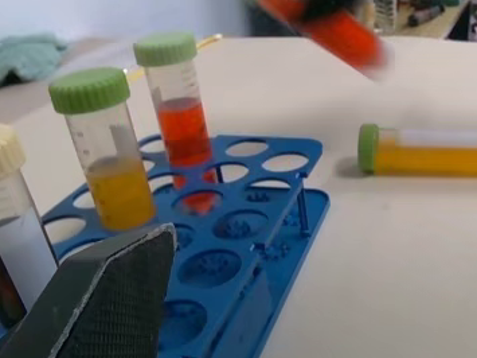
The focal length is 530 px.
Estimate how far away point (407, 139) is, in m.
0.372
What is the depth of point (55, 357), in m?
0.059
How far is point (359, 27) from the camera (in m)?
0.390
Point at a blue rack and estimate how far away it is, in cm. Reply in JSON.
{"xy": [242, 253], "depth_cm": 23.7}
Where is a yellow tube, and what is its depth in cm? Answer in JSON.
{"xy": [403, 152], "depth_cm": 37.3}
